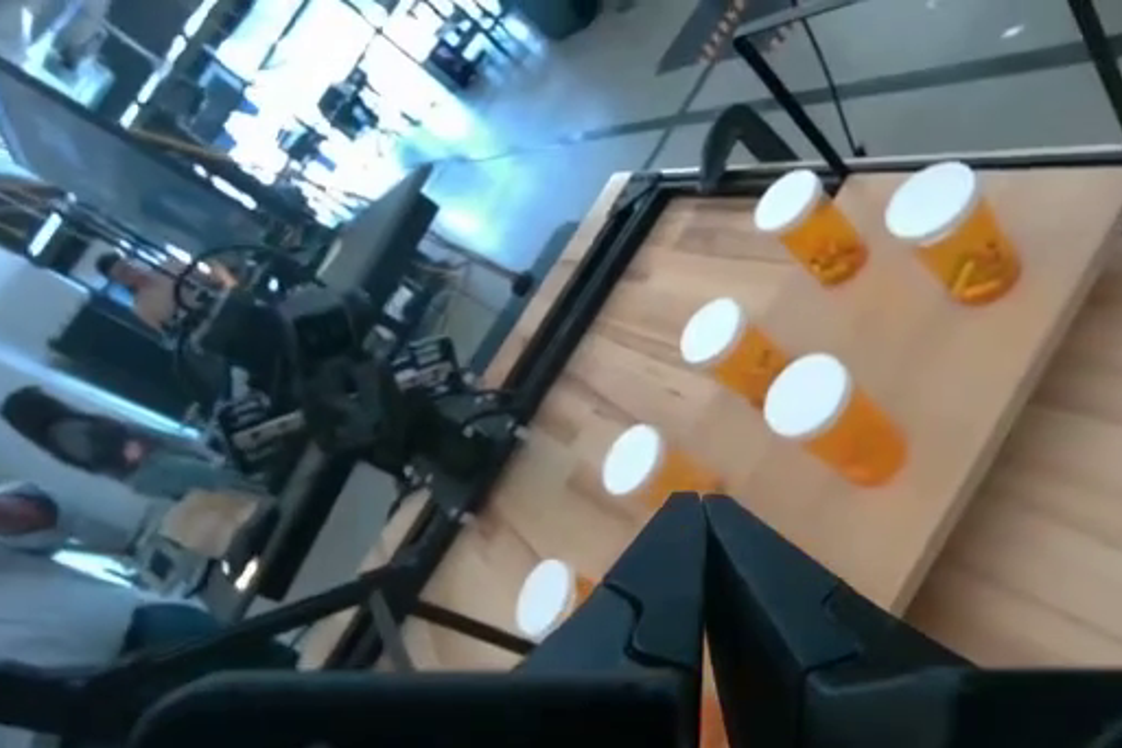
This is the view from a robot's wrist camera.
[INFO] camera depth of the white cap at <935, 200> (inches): 13.7
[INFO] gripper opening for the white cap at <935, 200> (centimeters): 4.5
